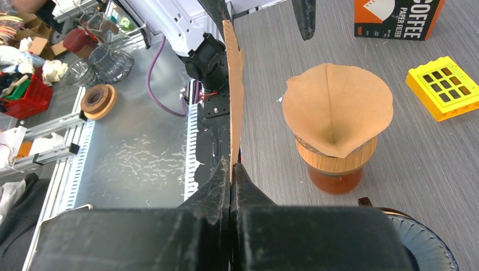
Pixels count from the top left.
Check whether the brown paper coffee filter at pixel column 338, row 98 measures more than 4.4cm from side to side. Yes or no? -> Yes
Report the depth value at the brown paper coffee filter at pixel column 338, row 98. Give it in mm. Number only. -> 291
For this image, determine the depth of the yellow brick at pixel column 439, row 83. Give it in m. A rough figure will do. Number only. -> 0.40
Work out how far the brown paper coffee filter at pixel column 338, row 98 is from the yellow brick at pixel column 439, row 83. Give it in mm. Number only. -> 246
